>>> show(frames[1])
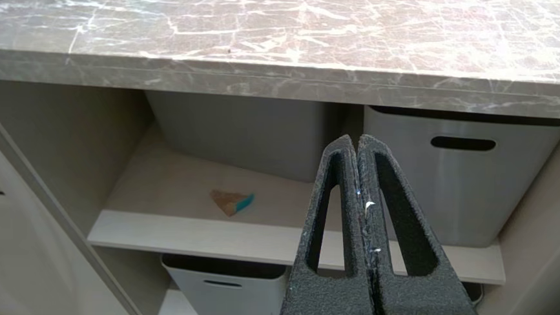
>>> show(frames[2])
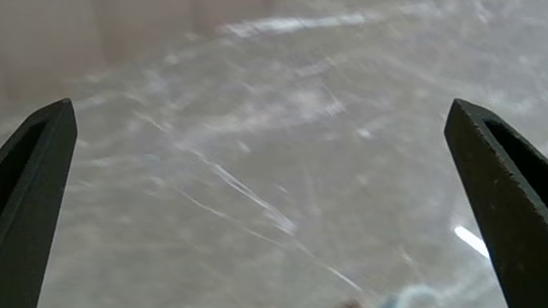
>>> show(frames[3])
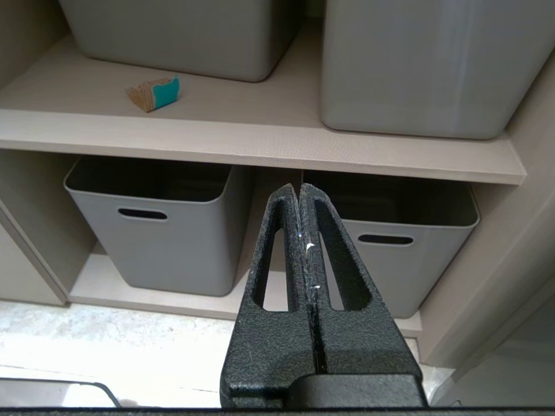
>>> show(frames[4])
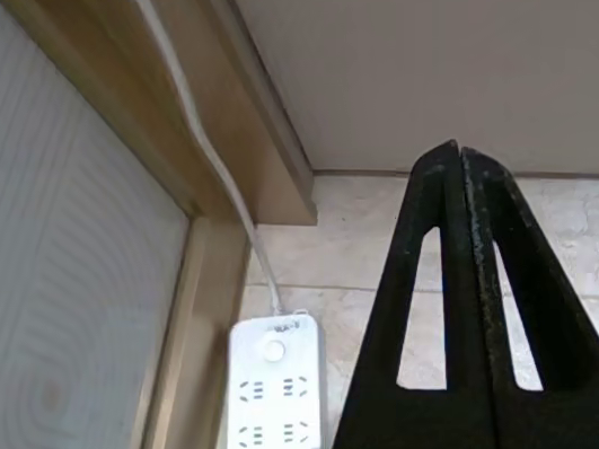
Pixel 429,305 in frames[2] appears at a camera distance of 10.7 in.
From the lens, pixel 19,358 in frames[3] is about 27.5 in away.
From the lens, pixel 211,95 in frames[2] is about 16.3 in away.
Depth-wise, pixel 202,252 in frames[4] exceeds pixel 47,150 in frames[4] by 8.6 in.
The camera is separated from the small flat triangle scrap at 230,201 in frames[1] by 31.4 in.
